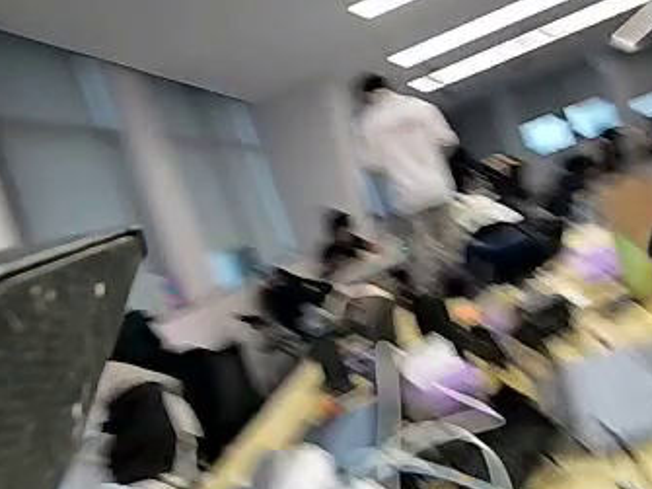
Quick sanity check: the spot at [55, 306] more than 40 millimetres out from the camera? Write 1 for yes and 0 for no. 1
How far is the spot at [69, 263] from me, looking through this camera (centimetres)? The range from the camera to the spot at [69, 263] is 8.0 centimetres.
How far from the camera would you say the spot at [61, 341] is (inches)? Along the camera's viewing axis, the spot at [61, 341] is 3.1 inches out.
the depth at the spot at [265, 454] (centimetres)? In this image, the depth of the spot at [265, 454] is roughly 79.2 centimetres.
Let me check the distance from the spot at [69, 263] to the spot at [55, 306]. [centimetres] Between the spot at [69, 263] and the spot at [55, 306], the distance is 0.6 centimetres.
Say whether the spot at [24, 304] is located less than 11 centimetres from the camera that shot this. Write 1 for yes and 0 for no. 1
